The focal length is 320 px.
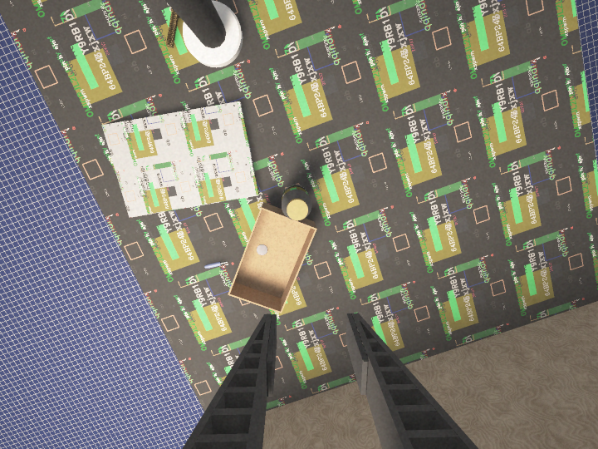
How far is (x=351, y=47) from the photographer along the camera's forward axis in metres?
0.522

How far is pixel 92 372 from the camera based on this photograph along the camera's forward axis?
55.76 inches

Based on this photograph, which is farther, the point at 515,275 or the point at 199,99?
the point at 515,275

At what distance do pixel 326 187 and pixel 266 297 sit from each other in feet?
0.757

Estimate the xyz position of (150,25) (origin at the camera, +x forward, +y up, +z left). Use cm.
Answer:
(50.4, 31.4, 23.4)

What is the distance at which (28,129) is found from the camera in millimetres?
1181

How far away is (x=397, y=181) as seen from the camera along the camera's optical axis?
574 mm

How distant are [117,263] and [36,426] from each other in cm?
91.2

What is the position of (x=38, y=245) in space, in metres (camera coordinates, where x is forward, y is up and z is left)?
(1.280, -0.085, 1.042)

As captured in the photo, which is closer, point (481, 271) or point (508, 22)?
point (508, 22)

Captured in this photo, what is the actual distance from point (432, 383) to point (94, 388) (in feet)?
4.935

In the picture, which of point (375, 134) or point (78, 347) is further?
point (78, 347)

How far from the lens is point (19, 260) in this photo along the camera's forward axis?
4.236 feet

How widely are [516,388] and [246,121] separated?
2.072 ft

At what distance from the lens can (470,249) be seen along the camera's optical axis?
0.608m

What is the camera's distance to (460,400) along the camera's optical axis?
1.782 ft

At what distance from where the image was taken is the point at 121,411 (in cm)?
146.8
